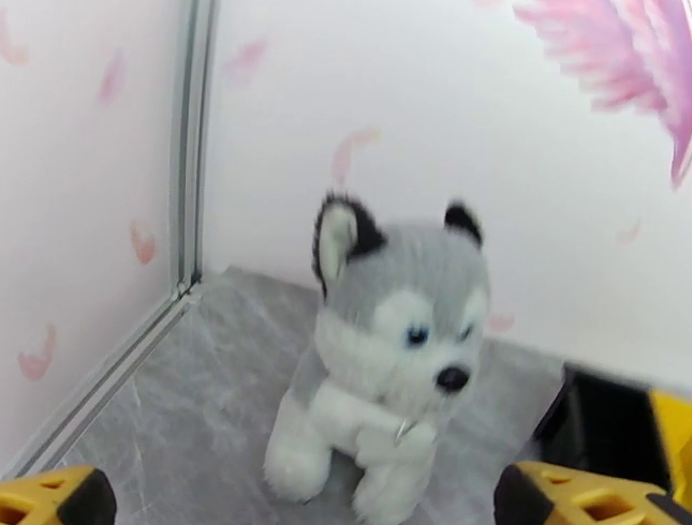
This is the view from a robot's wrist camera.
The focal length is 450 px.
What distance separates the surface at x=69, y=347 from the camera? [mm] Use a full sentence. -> The surface at x=69, y=347 sits 374 mm from the camera.
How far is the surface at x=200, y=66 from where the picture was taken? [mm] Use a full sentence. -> The z-distance from the camera to the surface at x=200, y=66 is 451 mm.
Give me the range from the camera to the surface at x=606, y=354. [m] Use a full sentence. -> Seen from the camera, the surface at x=606, y=354 lies at a depth of 0.530 m.
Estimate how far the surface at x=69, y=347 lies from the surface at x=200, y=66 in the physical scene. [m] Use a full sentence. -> Between the surface at x=200, y=66 and the surface at x=69, y=347, the distance is 0.332 m.
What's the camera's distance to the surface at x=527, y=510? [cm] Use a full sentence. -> The z-distance from the camera to the surface at x=527, y=510 is 7.7 cm.
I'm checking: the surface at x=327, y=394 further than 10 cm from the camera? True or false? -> True.
